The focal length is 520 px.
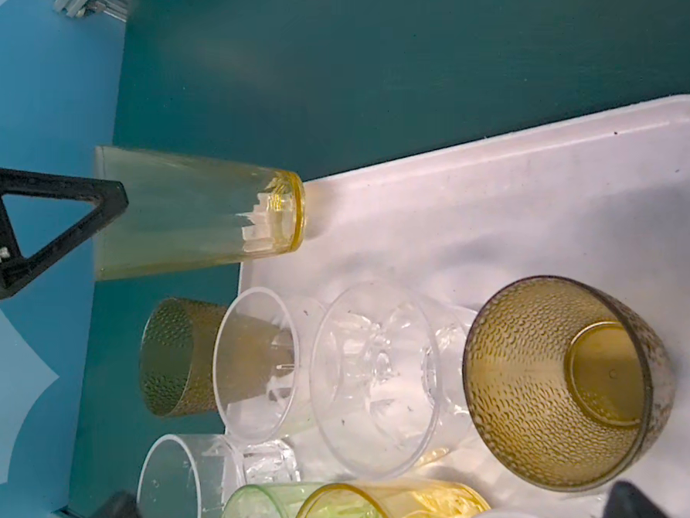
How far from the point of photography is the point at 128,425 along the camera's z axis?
630 millimetres

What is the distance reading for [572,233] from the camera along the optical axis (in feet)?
0.910

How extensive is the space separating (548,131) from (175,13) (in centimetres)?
59.9

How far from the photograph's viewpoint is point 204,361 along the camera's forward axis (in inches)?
14.23

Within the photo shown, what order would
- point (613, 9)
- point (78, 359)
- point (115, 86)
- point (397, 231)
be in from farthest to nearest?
point (115, 86)
point (78, 359)
point (397, 231)
point (613, 9)

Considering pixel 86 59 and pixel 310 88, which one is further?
pixel 86 59

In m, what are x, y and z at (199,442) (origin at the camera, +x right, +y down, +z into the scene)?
(-0.100, 0.117, 0.374)

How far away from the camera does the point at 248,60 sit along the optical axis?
0.542 metres

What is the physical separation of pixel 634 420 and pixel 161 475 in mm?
313

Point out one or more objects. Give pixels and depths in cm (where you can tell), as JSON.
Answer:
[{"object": "pale lilac tray", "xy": [616, 195], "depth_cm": 26.3}, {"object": "tall yellow glass", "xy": [199, 226]}]

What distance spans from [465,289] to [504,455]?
0.408ft

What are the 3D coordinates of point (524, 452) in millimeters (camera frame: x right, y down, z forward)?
(74, 74, 218)

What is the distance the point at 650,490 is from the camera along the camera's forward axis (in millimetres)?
240

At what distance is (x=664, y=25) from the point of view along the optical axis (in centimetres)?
25.6

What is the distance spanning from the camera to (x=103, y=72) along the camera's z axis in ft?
2.676

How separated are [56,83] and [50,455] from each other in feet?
1.632

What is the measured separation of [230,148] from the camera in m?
0.543

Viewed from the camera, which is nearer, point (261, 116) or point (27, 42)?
point (261, 116)
